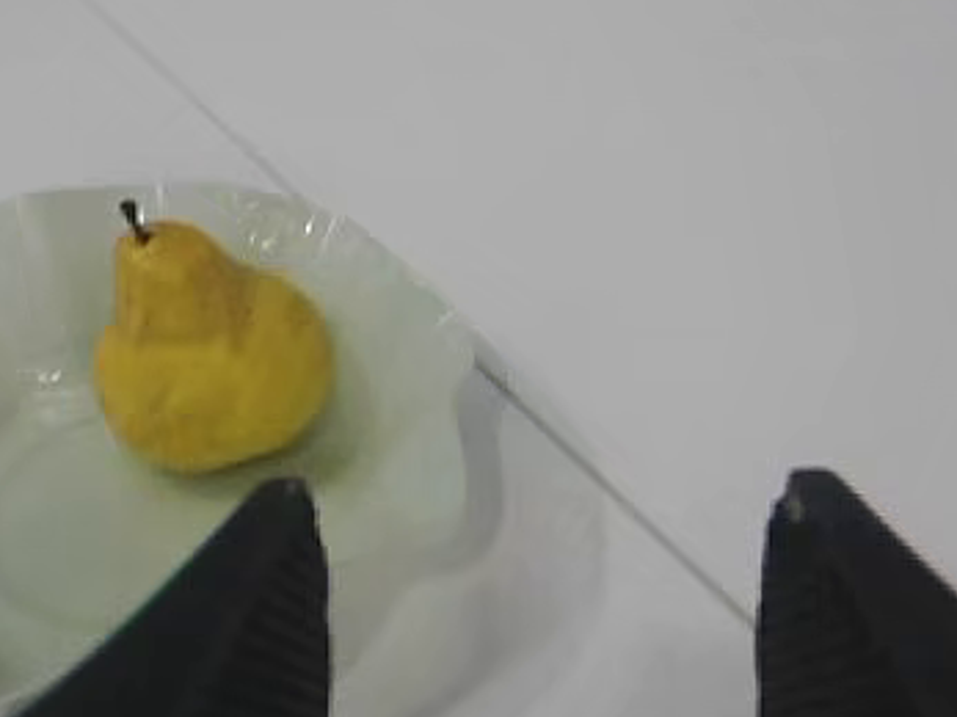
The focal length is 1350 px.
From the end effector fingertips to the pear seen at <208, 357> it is 31.6 cm.
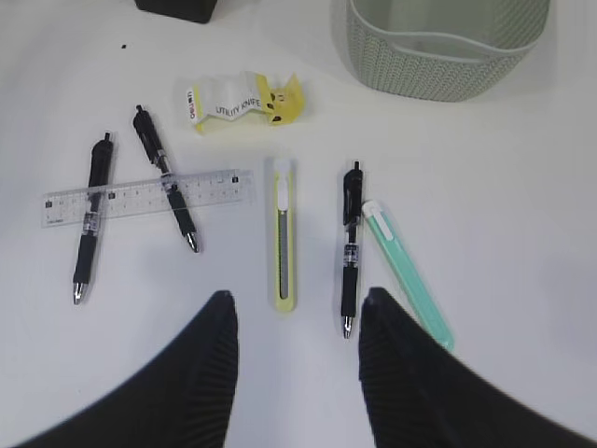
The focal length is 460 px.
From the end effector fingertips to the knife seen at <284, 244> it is 24.3 cm.
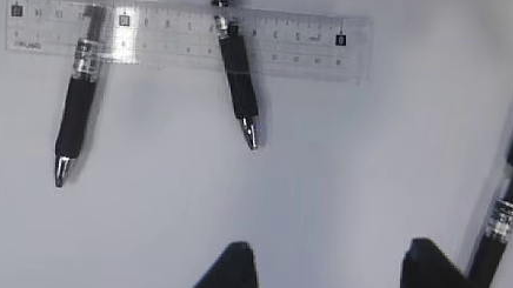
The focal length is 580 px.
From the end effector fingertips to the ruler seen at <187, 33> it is 17.9 cm.
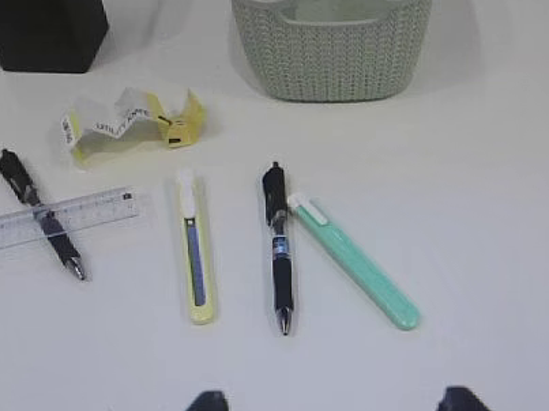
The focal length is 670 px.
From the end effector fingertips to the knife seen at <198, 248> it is 32.0 cm.
